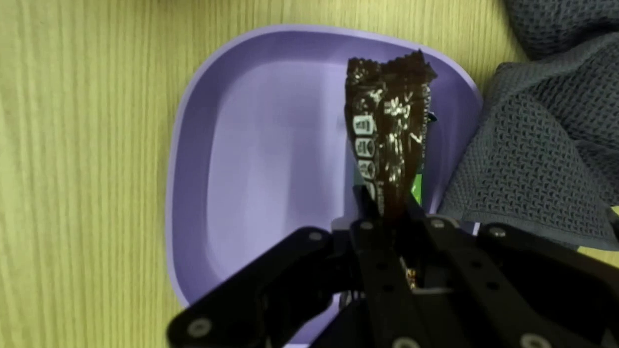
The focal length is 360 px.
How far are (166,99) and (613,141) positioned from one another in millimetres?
266

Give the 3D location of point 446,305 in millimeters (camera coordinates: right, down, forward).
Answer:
(35, 34, 93)

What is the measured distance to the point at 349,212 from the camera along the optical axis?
9.57 inches

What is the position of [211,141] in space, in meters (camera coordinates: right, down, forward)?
(-0.058, -0.019, 0.214)

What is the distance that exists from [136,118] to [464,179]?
0.637 ft

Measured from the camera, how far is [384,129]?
13.2 centimetres

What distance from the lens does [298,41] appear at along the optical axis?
0.669 feet

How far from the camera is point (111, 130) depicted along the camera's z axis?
208 mm

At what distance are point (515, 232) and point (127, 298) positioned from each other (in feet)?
0.721

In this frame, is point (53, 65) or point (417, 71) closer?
point (417, 71)

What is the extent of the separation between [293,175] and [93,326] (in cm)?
15.6

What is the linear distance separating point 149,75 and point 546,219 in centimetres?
24.7

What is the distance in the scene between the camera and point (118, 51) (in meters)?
0.200

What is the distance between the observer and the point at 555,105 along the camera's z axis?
0.218m

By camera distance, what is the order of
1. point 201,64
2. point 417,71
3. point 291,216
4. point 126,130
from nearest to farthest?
1. point 417,71
2. point 201,64
3. point 126,130
4. point 291,216

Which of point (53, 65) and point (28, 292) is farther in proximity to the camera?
point (28, 292)

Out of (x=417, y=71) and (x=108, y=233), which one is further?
(x=108, y=233)

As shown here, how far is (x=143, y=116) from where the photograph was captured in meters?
0.209

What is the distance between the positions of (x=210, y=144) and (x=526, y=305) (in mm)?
177

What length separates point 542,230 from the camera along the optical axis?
0.721 feet

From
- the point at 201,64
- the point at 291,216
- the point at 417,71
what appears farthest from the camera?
the point at 291,216

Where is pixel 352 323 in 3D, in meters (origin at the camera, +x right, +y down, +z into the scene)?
(0.010, 0.036, 0.087)

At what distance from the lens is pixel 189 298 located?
0.200 m
